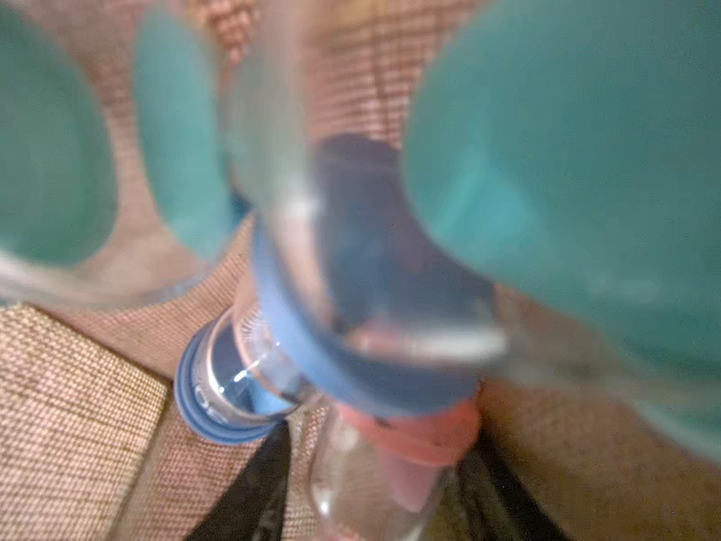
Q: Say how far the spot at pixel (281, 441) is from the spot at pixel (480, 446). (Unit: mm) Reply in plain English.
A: distance from the spot at pixel (281, 441) to the spot at pixel (480, 446) is roughly 54 mm
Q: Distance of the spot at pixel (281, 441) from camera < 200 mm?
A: Yes.
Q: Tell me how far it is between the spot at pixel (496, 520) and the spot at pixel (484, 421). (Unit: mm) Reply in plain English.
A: Between the spot at pixel (496, 520) and the spot at pixel (484, 421), the distance is 21 mm.
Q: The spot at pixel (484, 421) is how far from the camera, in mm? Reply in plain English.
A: The spot at pixel (484, 421) appears at a camera distance of 85 mm.
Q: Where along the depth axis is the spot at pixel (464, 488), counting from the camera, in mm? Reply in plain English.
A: The spot at pixel (464, 488) lies at roughly 87 mm from the camera.
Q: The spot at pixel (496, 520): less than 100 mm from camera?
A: Yes.
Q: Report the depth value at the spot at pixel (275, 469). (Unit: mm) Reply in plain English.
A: The distance between the lens and the spot at pixel (275, 469) is 80 mm.
